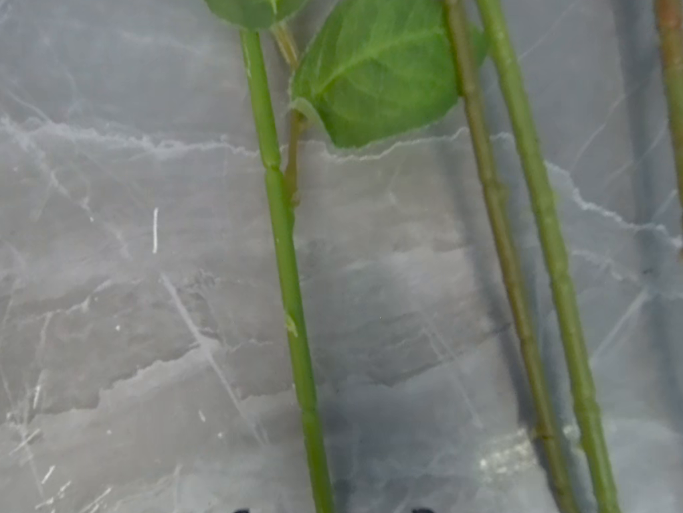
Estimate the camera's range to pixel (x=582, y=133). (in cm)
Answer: 12.0 centimetres.
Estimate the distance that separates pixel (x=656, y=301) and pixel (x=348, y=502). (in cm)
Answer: About 9.3 centimetres.
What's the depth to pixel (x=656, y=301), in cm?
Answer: 11.6 centimetres from the camera.
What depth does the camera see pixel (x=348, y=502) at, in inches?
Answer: I'd say 4.6 inches.
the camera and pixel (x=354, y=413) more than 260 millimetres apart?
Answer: Nope
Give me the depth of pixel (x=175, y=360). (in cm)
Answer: I'd say 12.2 centimetres.
